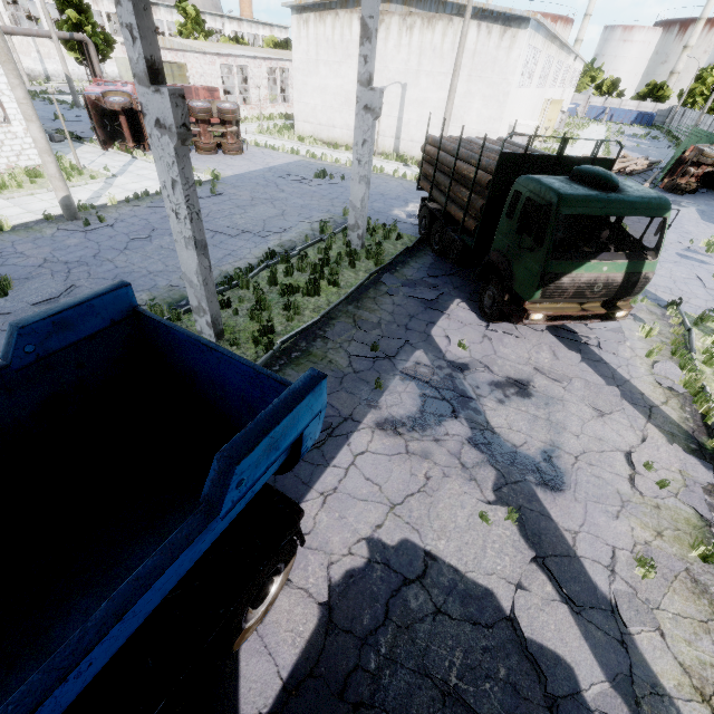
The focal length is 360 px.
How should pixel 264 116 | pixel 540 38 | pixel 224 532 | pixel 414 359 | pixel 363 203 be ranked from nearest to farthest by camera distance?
pixel 224 532 < pixel 414 359 < pixel 363 203 < pixel 540 38 < pixel 264 116

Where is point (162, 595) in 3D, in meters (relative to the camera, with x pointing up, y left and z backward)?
(-1.64, 1.34, -2.46)

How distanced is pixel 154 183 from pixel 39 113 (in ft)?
77.9

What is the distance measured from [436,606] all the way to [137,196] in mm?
18391

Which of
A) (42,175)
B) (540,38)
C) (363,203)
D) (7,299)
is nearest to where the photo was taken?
(7,299)

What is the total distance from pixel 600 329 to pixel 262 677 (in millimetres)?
11096

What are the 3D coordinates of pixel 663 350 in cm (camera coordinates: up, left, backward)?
(17, -834, -973)

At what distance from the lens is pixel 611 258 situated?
784 cm

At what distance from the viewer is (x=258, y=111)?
37.6 metres

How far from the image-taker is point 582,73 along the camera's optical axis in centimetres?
7469

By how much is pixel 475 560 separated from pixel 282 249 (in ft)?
36.7

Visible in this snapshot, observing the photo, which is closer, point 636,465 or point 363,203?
point 636,465

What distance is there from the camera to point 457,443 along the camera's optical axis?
6.76 m

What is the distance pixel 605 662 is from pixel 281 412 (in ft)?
16.9

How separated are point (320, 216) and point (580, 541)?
47.5 ft

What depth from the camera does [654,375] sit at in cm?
886

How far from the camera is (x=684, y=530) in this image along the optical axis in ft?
18.9

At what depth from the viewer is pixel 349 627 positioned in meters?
4.43

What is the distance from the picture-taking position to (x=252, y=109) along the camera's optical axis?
1455 inches

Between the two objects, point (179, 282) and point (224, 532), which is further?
point (179, 282)

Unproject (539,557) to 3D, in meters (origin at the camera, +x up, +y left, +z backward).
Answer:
(-2.95, -2.69, -5.27)

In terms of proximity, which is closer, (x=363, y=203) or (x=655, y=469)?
(x=655, y=469)

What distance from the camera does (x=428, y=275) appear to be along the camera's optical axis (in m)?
12.1
